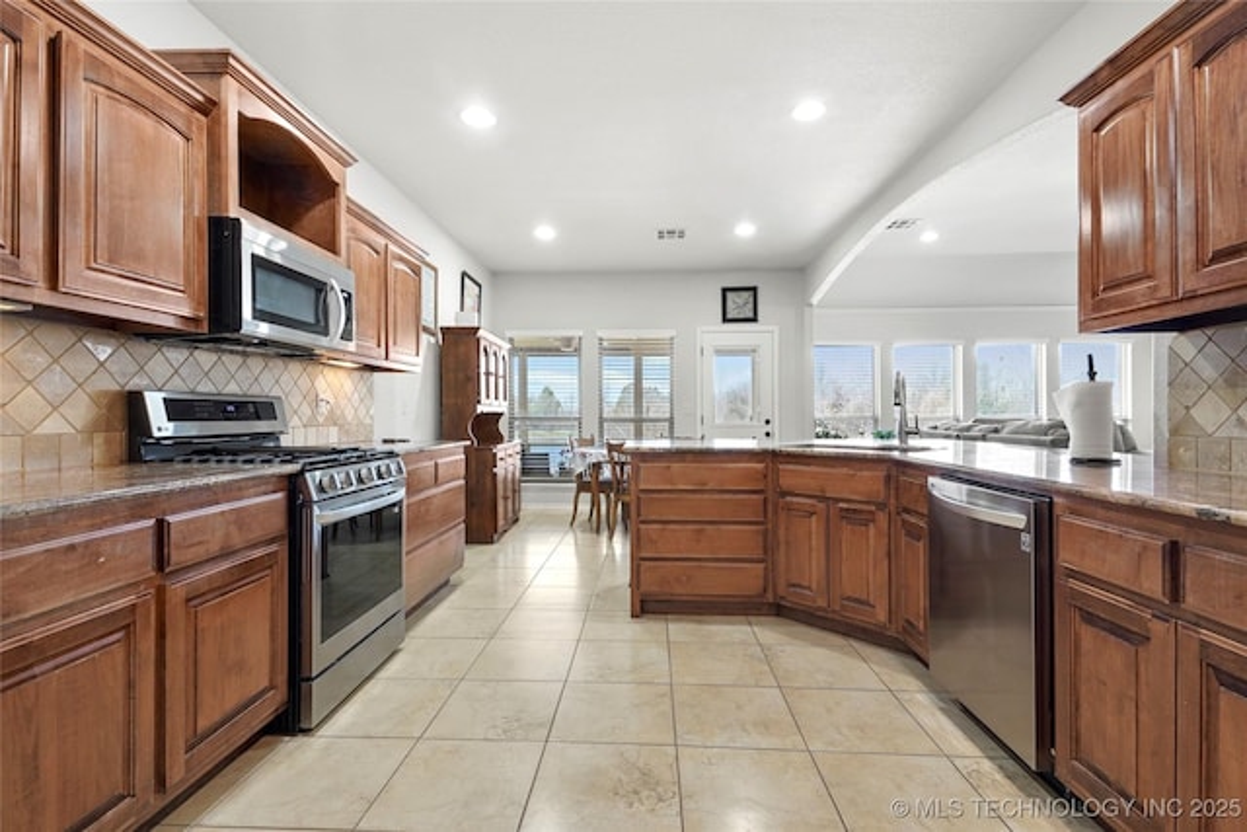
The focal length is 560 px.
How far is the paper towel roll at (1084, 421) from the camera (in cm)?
205.7
